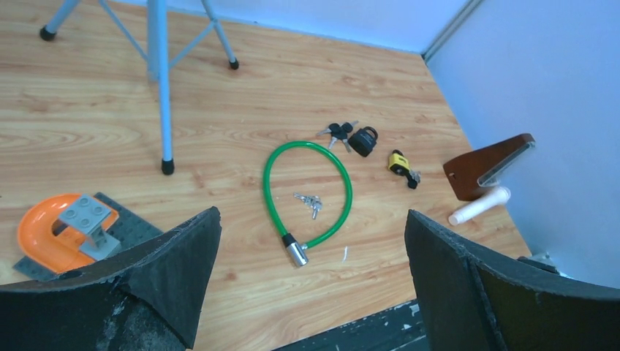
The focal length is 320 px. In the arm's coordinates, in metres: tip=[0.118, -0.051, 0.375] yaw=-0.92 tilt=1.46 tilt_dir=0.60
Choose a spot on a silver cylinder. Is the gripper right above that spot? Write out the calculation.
Silver cylinder: pixel (296, 253)
Where the gripper would land: (209, 318)
Error right in the picture ≈ 0.118 m
Error up in the picture ≈ 0.106 m
Picture right, in the arm's axes = (cos(yaw), sin(yaw)) = (cos(-0.92), sin(-0.92)) = (0.606, -0.796)
Picture up, in the arm's axes = (-sin(yaw), cos(yaw)) = (0.796, 0.606)
Move = error right × picture right + error up × picture up = 0.118 × (0.606, -0.796) + 0.106 × (0.796, 0.606) = (0.156, -0.030) m
New position = tip + move = (0.118, -0.051) + (0.156, -0.030) = (0.274, -0.081) m
Distance to move = √(0.156² + (-0.030)²) = 0.159 m
Lined up (within 0.02 m)? 0.159 ≥ 0.02, so no
